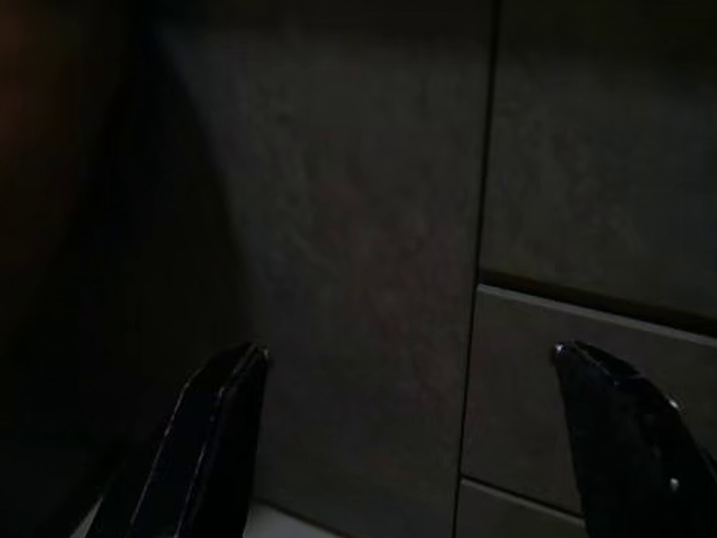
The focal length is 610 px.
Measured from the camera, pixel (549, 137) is 11.8 in away.
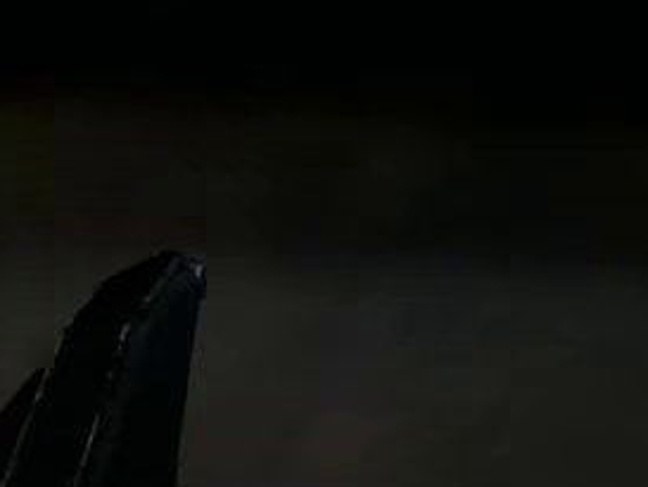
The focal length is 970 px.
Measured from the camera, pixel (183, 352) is 3.6 in away.
